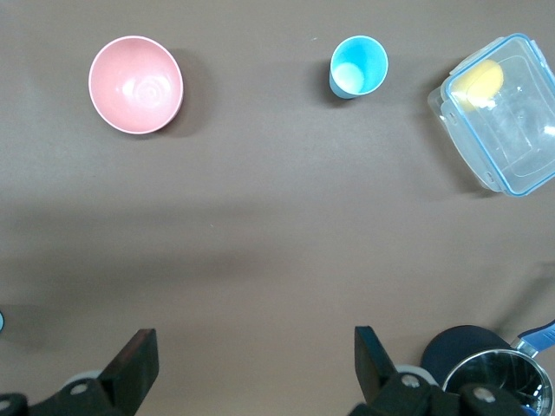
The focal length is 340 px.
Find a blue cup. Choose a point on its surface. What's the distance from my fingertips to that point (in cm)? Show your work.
Where the fingertips would meet: at (257, 331), depth ≈ 16.4 cm
Blue cup: at (359, 64), depth ≈ 51.0 cm
Ahead = object depth - fingertip depth = 51.0 - 16.4 = 34.6 cm
Right of the fingertips ≈ 13.3 cm
Down from the fingertips ≈ -28.1 cm
Distance = sqrt(ahead^2 + right^2 + down^2) = sqrt(34.6^2 + 13.3^2 + (-28.1)^2) = 46.5 cm
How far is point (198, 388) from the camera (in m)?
0.595
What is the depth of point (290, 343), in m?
0.583
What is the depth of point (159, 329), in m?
0.579
